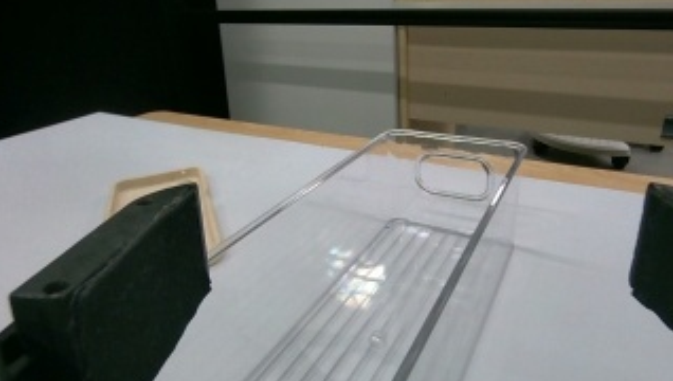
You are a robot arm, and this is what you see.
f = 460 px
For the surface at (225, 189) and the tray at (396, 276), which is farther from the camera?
the surface at (225, 189)

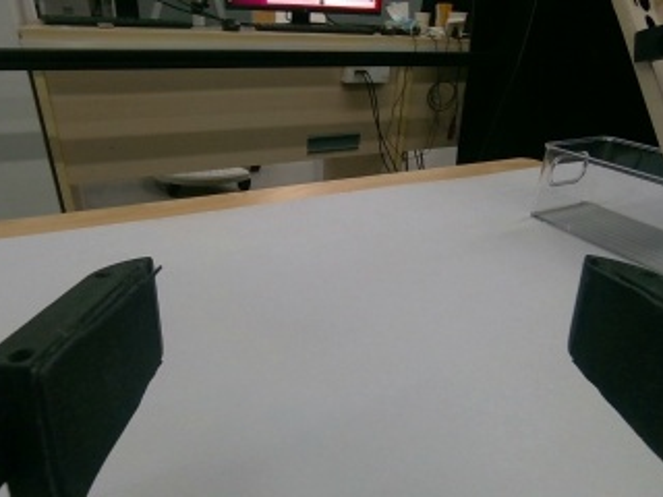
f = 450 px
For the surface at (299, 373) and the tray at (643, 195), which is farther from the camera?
the tray at (643, 195)

